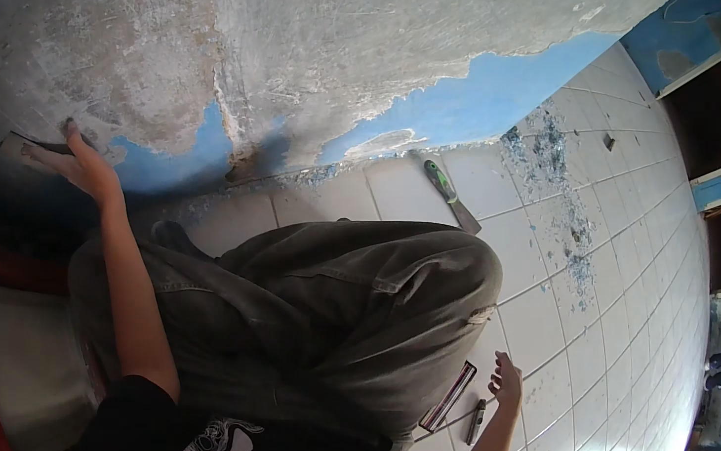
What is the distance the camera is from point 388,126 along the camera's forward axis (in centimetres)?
55.9

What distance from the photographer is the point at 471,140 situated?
0.74 metres

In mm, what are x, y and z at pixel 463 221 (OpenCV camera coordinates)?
(235, -11, 669)

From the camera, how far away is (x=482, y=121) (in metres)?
0.64

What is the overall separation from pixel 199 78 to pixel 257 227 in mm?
331

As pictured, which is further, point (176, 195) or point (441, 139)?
point (441, 139)

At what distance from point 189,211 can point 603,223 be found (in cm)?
122.0

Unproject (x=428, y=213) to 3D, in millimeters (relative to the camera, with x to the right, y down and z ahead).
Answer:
(149, -28, 653)

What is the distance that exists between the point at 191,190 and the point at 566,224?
0.97 m

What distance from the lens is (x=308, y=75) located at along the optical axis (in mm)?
351

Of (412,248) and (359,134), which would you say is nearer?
(412,248)

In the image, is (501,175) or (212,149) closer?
(212,149)

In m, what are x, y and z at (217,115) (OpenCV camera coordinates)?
(-0.188, -0.148, 0.356)

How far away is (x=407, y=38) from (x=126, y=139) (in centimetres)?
38.7

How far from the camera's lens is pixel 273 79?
0.34m

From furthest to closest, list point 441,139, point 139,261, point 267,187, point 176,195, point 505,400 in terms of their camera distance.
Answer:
point 441,139, point 267,187, point 176,195, point 505,400, point 139,261

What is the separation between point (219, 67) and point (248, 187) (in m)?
0.33

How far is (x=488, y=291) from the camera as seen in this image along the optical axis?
1.152 feet

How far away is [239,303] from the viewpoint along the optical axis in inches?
14.87

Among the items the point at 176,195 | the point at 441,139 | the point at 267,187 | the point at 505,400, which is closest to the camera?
the point at 505,400

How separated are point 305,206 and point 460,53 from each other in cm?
40.2

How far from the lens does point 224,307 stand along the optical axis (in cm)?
37.0

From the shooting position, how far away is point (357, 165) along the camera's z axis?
0.66 meters
